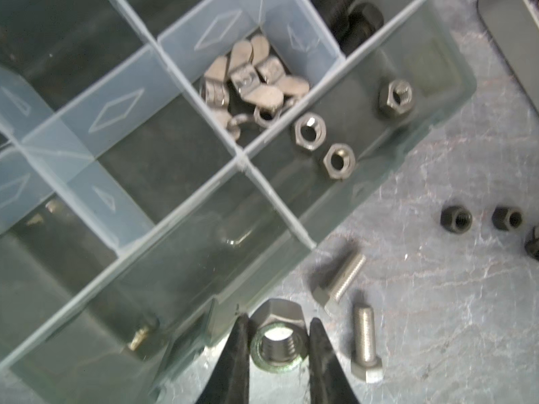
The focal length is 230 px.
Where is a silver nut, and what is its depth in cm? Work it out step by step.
Pixel: (396, 94)
Edges: (379, 101), (413, 95)
Size in pixels = √((413 - 379)² + (101 - 95)²) = 35 px
True size ≈ 2.6 cm
Distance from the camera = focal length × true size / size in pixels = 230 × 2.6 / 35 = 17.1 cm
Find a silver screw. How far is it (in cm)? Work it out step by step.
Pixel: (326, 295)
Edges: (321, 305), (366, 260)
Size in pixels = √((366 - 321)² + (305 - 260)²) = 64 px
True size ≈ 4.9 cm
Distance from the camera = focal length × true size / size in pixels = 230 × 4.9 / 64 = 17.6 cm
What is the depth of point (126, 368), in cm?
15.4
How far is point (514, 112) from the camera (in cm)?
21.3
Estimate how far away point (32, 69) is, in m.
0.141
